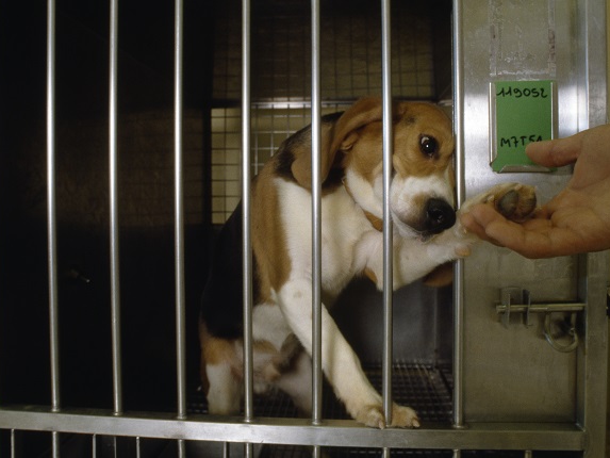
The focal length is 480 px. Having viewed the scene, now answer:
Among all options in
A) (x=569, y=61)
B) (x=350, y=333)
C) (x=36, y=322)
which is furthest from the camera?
(x=350, y=333)

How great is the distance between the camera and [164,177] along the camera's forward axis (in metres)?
1.51

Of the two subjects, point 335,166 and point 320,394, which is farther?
point 335,166

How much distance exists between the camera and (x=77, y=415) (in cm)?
88

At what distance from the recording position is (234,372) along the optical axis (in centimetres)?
132

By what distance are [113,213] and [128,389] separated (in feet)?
1.96

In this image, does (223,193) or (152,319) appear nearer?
(152,319)

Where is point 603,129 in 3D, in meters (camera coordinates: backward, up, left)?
(-0.71, 0.15, -0.45)

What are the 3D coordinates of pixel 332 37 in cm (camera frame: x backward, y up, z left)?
(-147, 59, -8)

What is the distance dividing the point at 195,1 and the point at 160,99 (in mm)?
327

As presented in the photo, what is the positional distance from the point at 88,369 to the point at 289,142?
0.72m

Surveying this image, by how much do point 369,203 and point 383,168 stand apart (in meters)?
0.29

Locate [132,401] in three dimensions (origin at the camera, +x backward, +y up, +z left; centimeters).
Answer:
(-127, -45, 46)

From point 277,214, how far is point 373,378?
761 millimetres

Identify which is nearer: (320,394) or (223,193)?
(320,394)

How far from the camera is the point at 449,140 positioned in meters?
1.05

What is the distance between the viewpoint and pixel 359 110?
1.01 meters

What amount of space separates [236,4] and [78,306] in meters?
0.90

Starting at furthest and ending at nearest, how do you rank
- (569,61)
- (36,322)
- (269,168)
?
(269,168) > (36,322) > (569,61)

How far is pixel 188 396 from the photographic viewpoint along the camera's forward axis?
158cm

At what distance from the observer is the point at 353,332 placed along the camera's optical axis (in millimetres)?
1624

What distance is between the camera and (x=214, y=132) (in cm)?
170

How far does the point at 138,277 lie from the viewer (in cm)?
134
